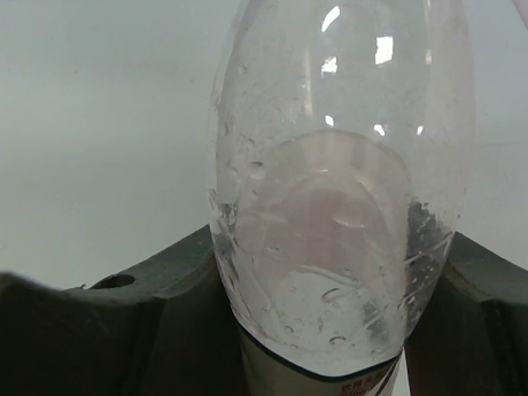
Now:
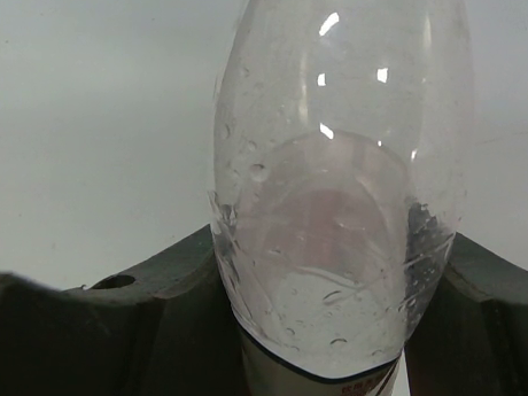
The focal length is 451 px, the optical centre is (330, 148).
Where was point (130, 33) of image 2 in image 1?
[52, 87]
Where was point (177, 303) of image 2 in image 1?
on the gripper
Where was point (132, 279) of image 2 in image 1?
on the gripper
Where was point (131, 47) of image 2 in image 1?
[54, 101]
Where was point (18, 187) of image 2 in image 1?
out of view
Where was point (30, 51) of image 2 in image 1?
out of view
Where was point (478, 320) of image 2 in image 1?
on the gripper
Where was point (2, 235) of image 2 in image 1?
out of view
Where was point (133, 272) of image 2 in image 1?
on the gripper
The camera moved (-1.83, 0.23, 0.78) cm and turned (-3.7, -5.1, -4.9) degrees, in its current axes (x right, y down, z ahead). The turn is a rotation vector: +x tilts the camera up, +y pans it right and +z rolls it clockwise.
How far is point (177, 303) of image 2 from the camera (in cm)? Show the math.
In image 1: it moves with the camera, so can't triangulate
Estimated depth ~ 6.5 cm
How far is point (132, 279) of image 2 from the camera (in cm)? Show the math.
In image 1: it moves with the camera, so can't triangulate
Estimated depth ~ 7.7 cm
